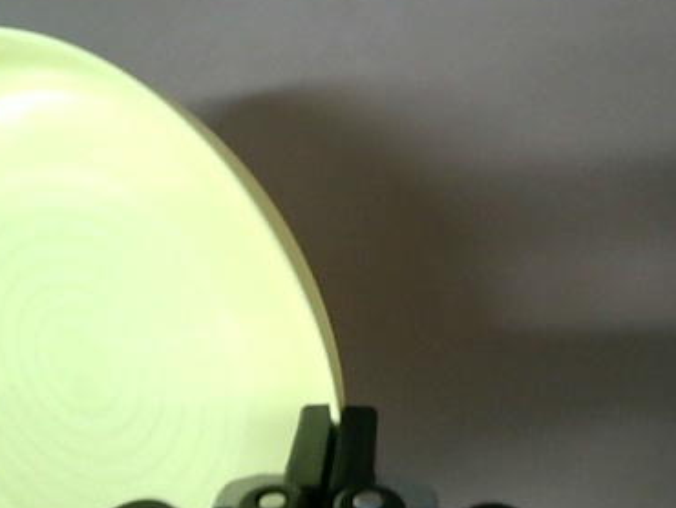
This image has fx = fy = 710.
Operator: Which is closer: pixel (507, 86), pixel (169, 344)? Tell me briefly.
Robot: From the camera's viewpoint, the closer of pixel (507, 86) and pixel (169, 344) is pixel (169, 344).
Operator: Estimate the real-world distance between pixel (660, 94) and pixel (53, 477). No need to be exact. Tell me briefly.
Robot: The direct distance between pixel (660, 94) and pixel (53, 477) works out to 237 millimeters.
Operator: please estimate depth for pixel (53, 477)
No need to be exact. Tell me briefly.
Robot: Measured from the camera, pixel (53, 477) is 232 millimeters away.
Operator: Under 500 millimeters from the camera, pixel (97, 441)? Yes or no?
Robot: yes
Operator: By how much does the camera's distance to pixel (401, 53) exceed its distance to pixel (41, 165)? No need to be exact. Tell me briefly.
Robot: Depth-wise, pixel (401, 53) exceeds pixel (41, 165) by 62 millimeters.
Operator: How far does pixel (660, 94) lie from the point of view of this shot? No need to be exact. Tell me briefly.
Robot: In this image, the depth of pixel (660, 94) is roughly 236 millimeters.
